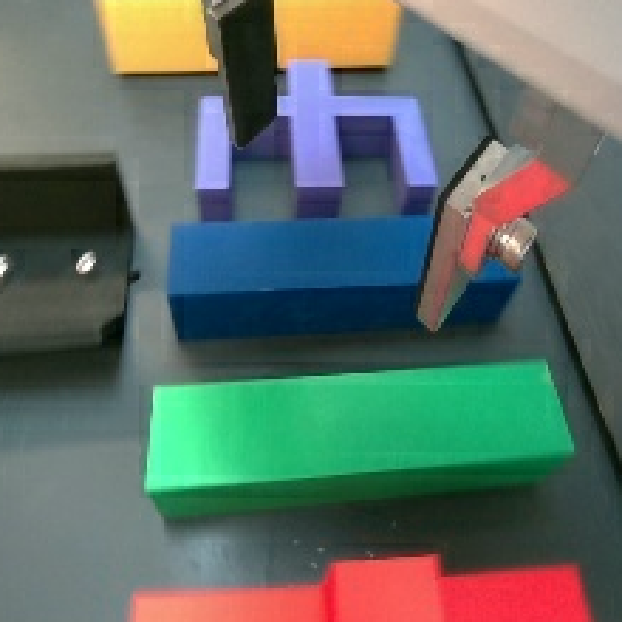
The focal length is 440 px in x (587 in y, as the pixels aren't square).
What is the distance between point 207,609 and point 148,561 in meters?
0.08

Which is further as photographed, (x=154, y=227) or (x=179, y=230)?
(x=154, y=227)

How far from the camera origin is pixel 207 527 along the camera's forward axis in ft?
0.72

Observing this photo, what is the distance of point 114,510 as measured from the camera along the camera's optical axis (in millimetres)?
220

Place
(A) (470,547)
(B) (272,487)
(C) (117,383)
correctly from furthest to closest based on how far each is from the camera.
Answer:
(C) (117,383)
(A) (470,547)
(B) (272,487)

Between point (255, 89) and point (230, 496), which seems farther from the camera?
point (230, 496)

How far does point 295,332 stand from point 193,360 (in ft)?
0.20

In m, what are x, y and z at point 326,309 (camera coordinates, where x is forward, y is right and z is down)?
(0.253, 0.009, -0.001)

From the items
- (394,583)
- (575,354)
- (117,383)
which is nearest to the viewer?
(394,583)

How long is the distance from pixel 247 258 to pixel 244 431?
0.07 meters

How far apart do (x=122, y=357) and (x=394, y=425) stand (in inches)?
6.12

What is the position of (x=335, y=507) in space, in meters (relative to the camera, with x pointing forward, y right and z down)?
(0.229, 0.012, 0.076)

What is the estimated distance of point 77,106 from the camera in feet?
1.10

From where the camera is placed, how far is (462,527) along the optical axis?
22.9cm

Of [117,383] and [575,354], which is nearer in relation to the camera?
[117,383]

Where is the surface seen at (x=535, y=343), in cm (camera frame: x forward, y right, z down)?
(27.8, 14.2, 1.5)

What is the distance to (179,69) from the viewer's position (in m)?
0.35

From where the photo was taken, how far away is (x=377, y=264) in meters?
0.25

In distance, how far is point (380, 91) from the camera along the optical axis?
1.210ft

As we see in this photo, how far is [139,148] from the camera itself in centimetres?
32.2

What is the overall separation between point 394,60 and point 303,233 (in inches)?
8.14

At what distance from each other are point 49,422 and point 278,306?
131 mm

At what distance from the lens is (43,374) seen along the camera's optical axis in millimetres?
246
